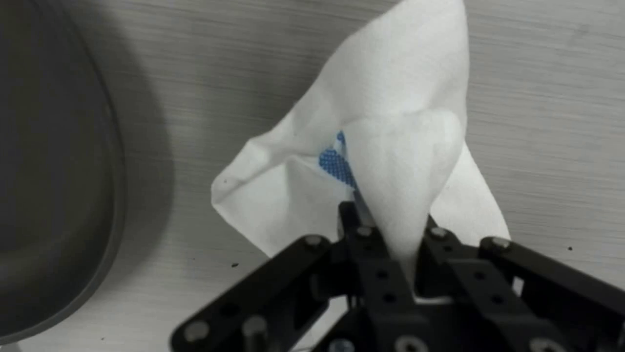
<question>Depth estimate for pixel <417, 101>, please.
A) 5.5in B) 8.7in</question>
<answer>A</answer>
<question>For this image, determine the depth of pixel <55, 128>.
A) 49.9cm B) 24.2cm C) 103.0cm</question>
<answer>B</answer>
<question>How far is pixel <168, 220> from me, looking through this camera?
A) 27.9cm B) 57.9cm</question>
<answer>A</answer>
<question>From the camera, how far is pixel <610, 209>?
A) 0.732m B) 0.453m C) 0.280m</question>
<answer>C</answer>
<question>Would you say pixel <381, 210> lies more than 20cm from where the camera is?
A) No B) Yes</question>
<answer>A</answer>
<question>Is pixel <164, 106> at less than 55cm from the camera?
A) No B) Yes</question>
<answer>B</answer>
